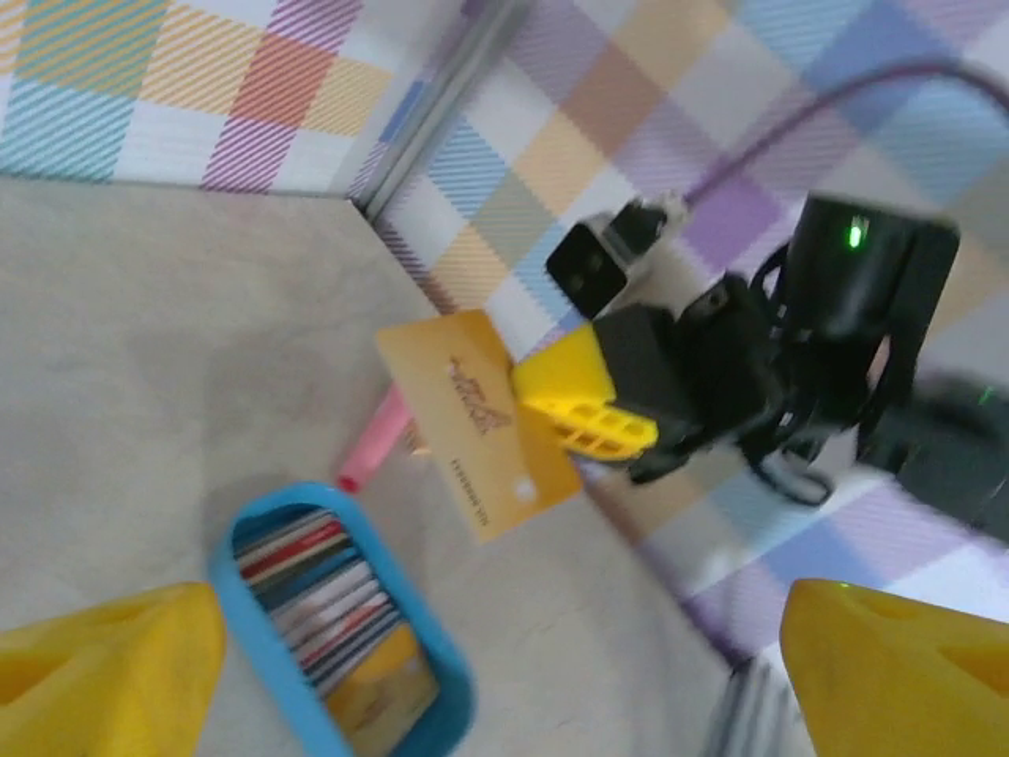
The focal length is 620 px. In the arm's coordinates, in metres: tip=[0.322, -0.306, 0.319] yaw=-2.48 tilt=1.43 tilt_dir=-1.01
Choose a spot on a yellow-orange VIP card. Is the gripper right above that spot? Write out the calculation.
Yellow-orange VIP card: at (502, 461)
Going straight down, the gripper lands: below the image
Error right in the image: about 0.045 m
Error up in the image: about 0.111 m
Image right, in the arm's axes = (cos(yaw), sin(yaw)) = (cos(-2.48), sin(-2.48)) = (-0.789, -0.614)
Image up, in the arm's axes = (-sin(yaw), cos(yaw)) = (0.614, -0.789)
Move = error right * image right + error up * image up = 0.045 * (-0.789, -0.614) + 0.111 * (0.614, -0.789) = (0.033, -0.115) m
New position = tip + move = (0.322, -0.306) + (0.033, -0.115) = (0.355, -0.421) m
Length of the move = sqrt(0.033^2 + (-0.115)^2) = 0.120 m
Lined up (within 0.02 m)? 0.120 >= 0.02, so no
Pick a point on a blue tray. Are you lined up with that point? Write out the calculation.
Blue tray: at (443, 726)
Going straight down, the gripper lands: below the image
Error right in the image: about 0.162 m
Error up in the image: about 0.131 m
Image right, in the arm's axes = (cos(yaw), sin(yaw)) = (cos(-2.48), sin(-2.48)) = (-0.789, -0.614)
Image up, in the arm's axes = (-sin(yaw), cos(yaw)) = (0.614, -0.789)
Move = error right * image right + error up * image up = 0.162 * (-0.789, -0.614) + 0.131 * (0.614, -0.789) = (-0.047, -0.203) m
New position = tip + move = (0.322, -0.306) + (-0.047, -0.203) = (0.275, -0.509) m
Length of the move = sqrt((-0.047)^2 + (-0.203)^2) = 0.208 m
Lined up (within 0.02 m)? 0.208 >= 0.02, so no
